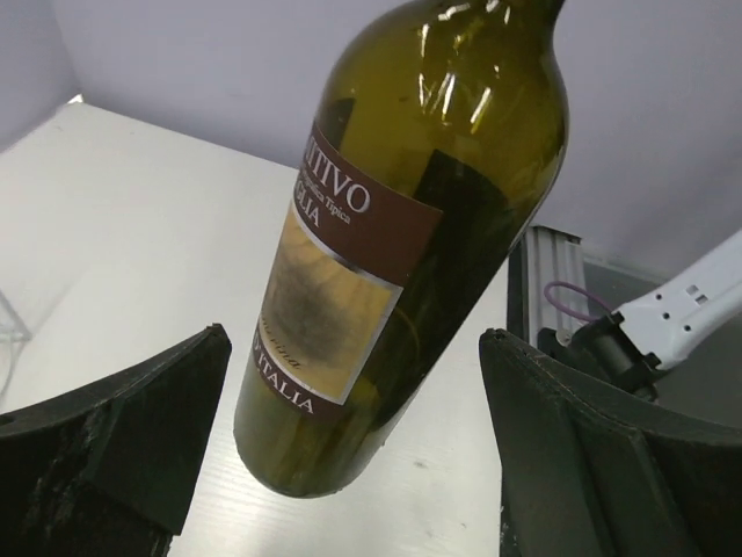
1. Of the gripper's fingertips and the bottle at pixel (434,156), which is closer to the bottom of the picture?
the gripper's fingertips
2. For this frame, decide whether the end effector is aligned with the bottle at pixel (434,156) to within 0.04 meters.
no
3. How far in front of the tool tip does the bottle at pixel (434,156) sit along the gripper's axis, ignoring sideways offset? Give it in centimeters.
1.4
